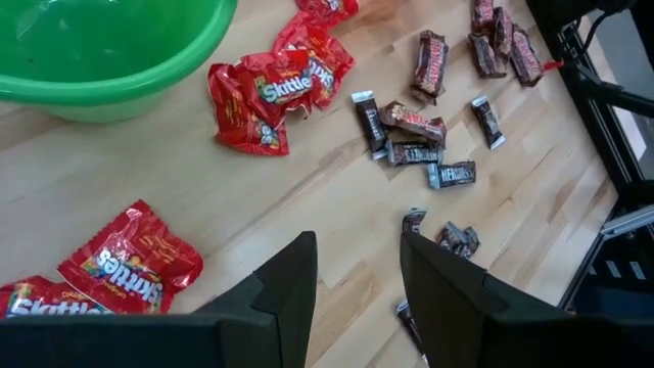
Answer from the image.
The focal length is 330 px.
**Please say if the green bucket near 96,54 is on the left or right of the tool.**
Left for the green bucket near 96,54.

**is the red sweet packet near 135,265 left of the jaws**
yes

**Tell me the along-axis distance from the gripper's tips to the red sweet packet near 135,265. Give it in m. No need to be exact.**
Around 0.11 metres forward.

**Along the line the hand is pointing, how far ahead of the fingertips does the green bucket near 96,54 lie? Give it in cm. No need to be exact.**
18 centimetres more.

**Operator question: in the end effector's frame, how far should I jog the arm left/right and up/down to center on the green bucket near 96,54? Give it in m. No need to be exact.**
Shift 0.19 metres left and 0.07 metres up.

